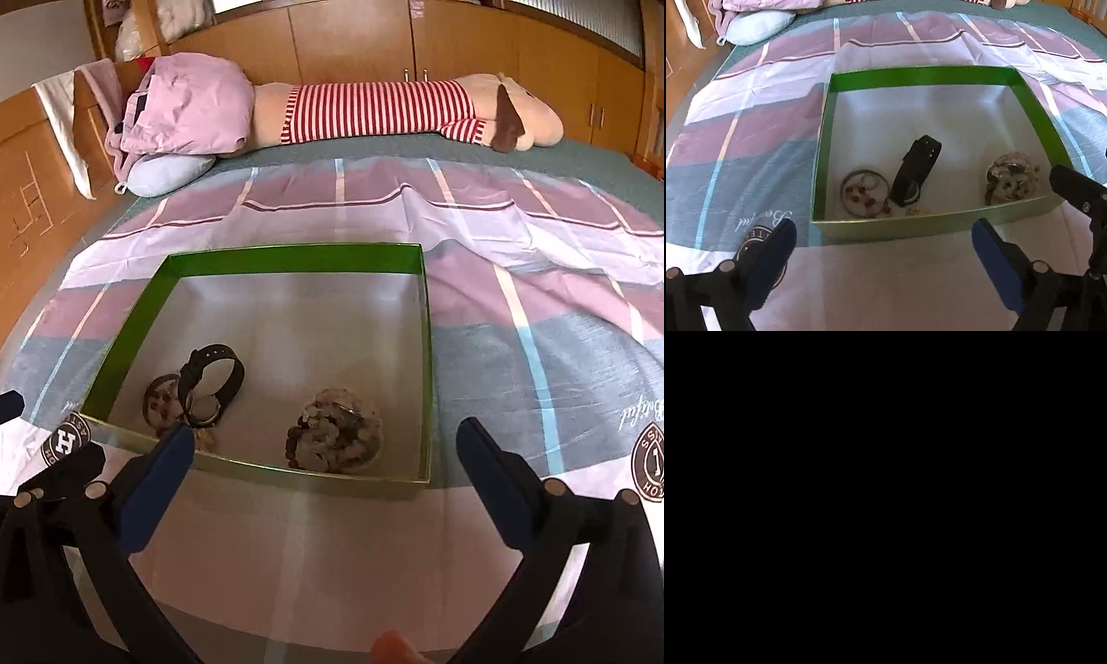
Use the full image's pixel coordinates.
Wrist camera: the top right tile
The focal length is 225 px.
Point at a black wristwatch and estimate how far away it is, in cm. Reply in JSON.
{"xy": [916, 170], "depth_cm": 21.6}
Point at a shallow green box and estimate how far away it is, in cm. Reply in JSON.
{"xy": [920, 75], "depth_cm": 29.2}
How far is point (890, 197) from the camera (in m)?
0.253
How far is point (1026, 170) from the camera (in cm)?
23.0
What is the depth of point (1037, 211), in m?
0.206
